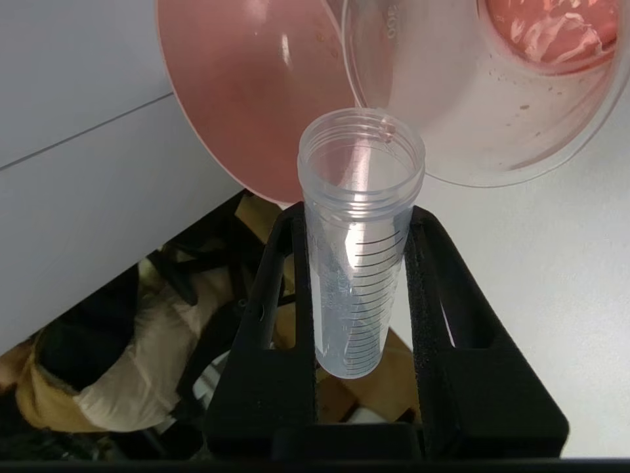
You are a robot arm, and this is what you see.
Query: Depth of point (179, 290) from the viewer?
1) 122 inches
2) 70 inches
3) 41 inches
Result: 3)
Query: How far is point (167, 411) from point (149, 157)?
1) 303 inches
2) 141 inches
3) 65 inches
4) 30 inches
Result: 4)
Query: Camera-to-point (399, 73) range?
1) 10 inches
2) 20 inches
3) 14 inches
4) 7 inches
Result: 1)
